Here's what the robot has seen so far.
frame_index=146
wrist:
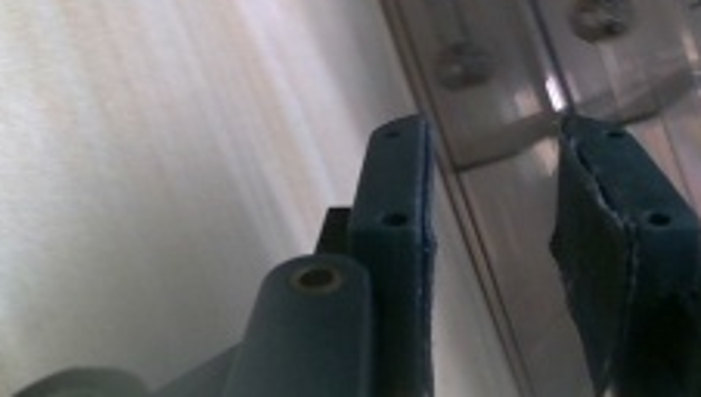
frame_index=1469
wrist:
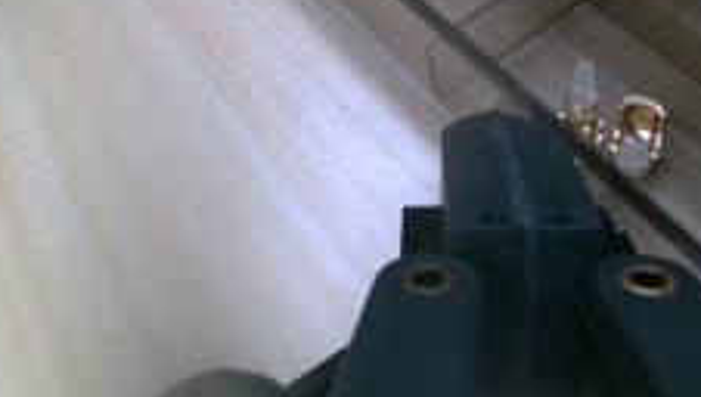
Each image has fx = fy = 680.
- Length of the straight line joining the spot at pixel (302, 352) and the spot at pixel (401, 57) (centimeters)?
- approx. 6.7 cm
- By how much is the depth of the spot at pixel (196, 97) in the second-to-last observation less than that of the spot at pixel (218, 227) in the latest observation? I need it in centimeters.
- 2.1 cm
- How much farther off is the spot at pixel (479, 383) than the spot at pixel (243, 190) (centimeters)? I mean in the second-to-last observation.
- approx. 3.5 cm
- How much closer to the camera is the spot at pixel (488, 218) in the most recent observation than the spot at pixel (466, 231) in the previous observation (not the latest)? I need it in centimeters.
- 8.8 cm
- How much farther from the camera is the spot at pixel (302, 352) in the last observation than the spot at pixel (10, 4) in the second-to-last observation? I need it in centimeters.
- 2.4 cm
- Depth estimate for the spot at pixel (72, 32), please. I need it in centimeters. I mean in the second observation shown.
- approx. 17.9 cm
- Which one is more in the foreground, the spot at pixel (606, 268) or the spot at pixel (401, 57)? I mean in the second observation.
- the spot at pixel (606, 268)
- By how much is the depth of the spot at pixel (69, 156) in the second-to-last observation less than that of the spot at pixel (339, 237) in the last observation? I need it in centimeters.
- 3.1 cm
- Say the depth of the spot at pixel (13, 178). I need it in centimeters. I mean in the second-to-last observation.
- approx. 9.7 cm
